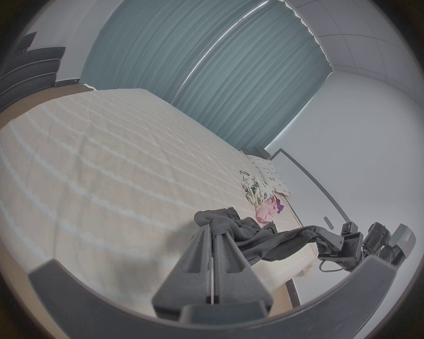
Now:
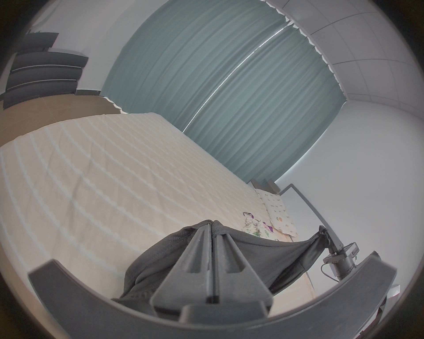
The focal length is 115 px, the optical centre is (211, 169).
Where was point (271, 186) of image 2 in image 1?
[261, 152]
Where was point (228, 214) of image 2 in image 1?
[227, 170]
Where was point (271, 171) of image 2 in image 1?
[260, 138]
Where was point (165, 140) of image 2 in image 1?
[158, 109]
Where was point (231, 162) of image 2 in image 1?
[222, 130]
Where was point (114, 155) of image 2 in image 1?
[114, 120]
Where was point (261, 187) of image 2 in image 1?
[252, 153]
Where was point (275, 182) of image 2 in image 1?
[265, 148]
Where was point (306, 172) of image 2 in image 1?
[295, 137]
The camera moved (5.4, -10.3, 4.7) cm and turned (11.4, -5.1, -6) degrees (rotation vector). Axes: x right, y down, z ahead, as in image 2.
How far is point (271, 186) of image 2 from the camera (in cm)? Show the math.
In image 1: (261, 152)
Lens distortion: too large to triangulate
Depth ~ 172.7 cm
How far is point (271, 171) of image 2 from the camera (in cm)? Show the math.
In image 1: (260, 138)
Lens distortion: small
With the camera's turn undone = (260, 138) rotated by (-11.4, 5.1, 6) degrees = (273, 167)
Shift in y = 167 - 171 = -4 px, too small to triangulate
Depth ~ 180.2 cm
